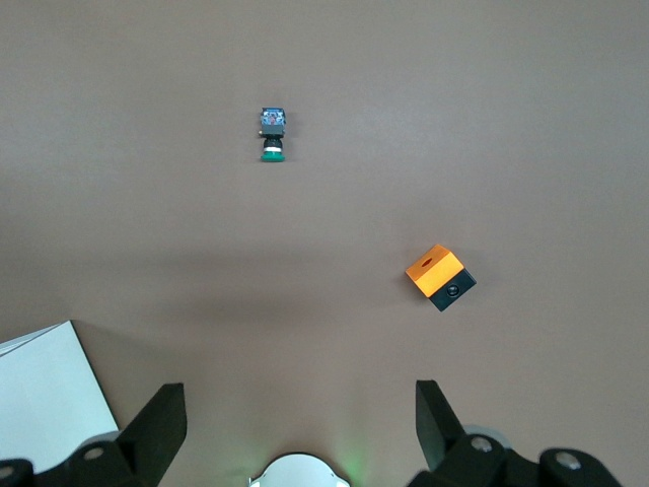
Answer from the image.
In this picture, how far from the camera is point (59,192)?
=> around 64.6 centimetres
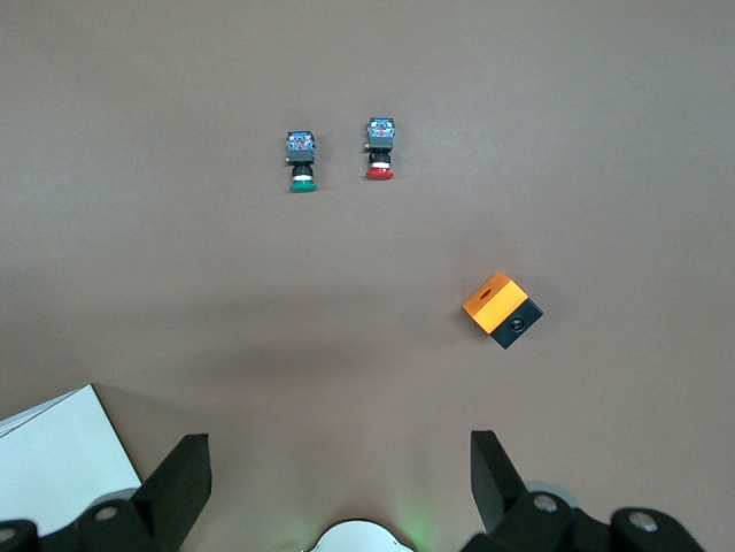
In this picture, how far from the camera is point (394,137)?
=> around 62.6 centimetres
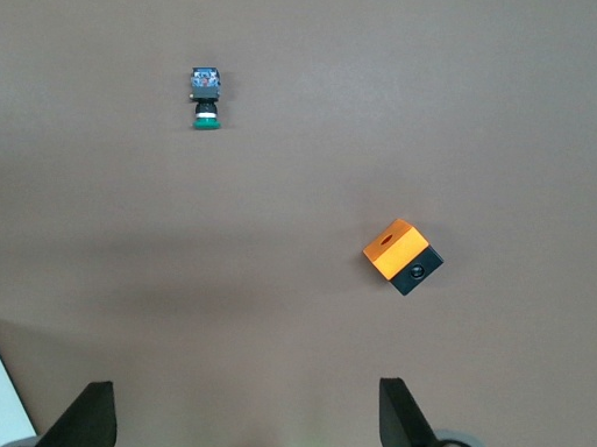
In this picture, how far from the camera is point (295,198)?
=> around 65.3 centimetres
